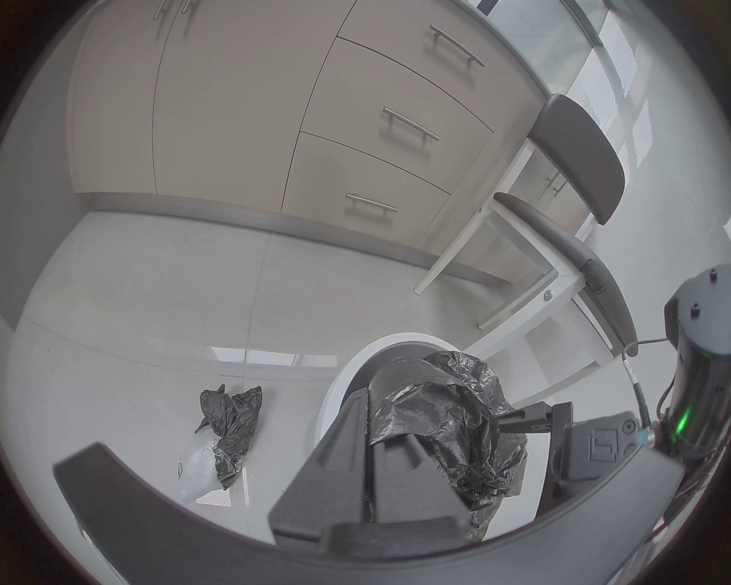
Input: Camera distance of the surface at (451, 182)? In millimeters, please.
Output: around 498 millimeters
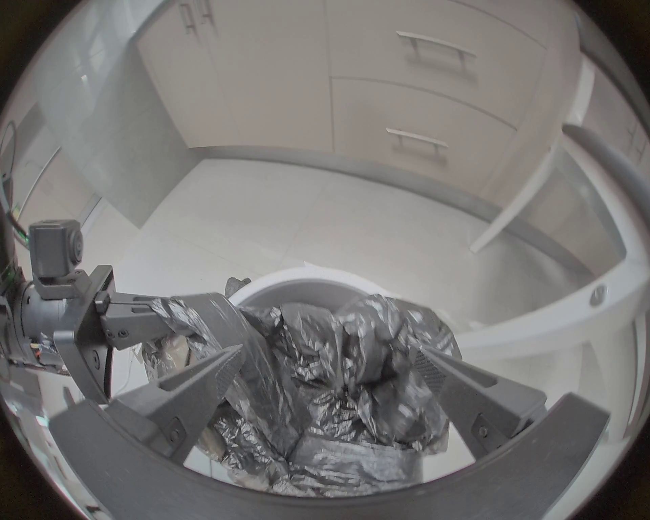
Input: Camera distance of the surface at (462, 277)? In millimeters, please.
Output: around 411 millimeters
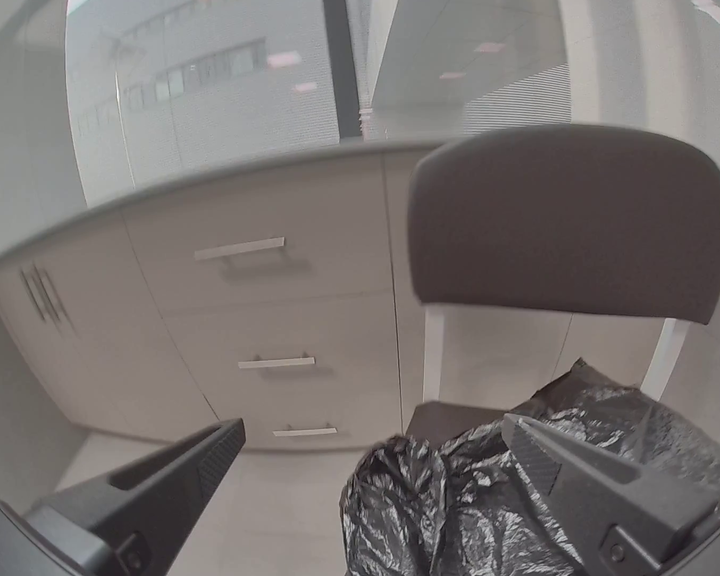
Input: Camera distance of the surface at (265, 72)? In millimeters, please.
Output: around 678 millimeters
